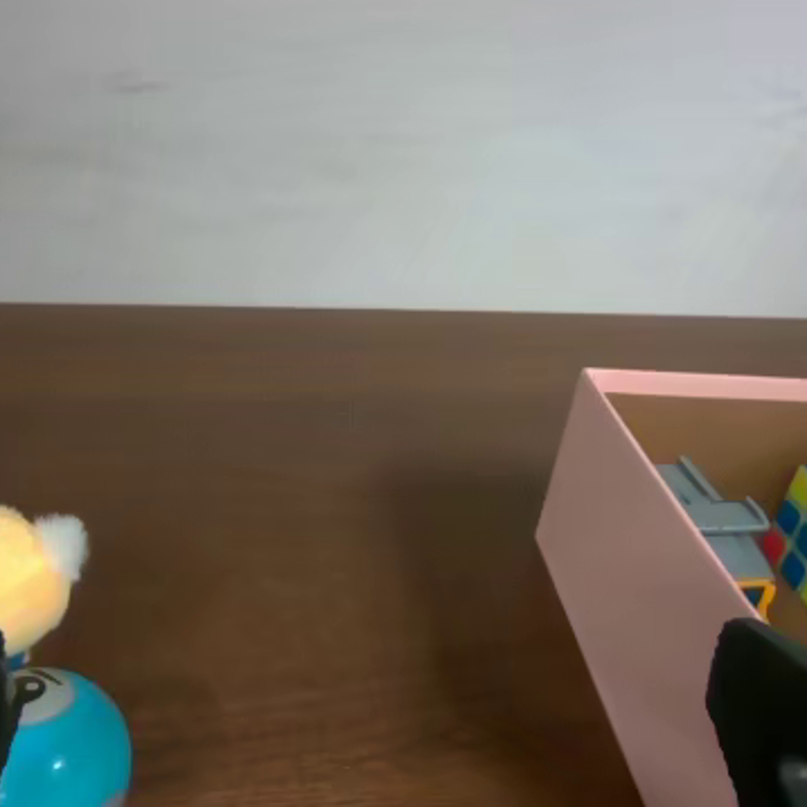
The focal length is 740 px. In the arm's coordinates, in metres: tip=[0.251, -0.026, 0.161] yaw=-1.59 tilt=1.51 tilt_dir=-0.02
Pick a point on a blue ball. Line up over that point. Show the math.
Blue ball: at (68, 760)
Spot straight below the gripper: below the image
Offset right in the image ~ -0.073 m
Offset up in the image ~ 0.064 m
Image right, in the arm's axes = (cos(yaw), sin(yaw)) = (cos(-1.59), sin(-1.59)) = (-0.019, -1.000)
Image up, in the arm's axes = (-sin(yaw), cos(yaw)) = (1.000, -0.019)
Move = offset right * image right + offset up * image up = -0.073 * (-0.019, -1.000) + 0.064 * (1.000, -0.019) = (0.065, 0.072) m
Goal = tip + move = (0.251, -0.026) + (0.065, 0.072) = (0.316, 0.046) m
Distance to move = sqrt(0.065**2 + 0.072**2) = 0.097 m
Lined up already (within 0.02 m)? 0.097 >= 0.02, so no
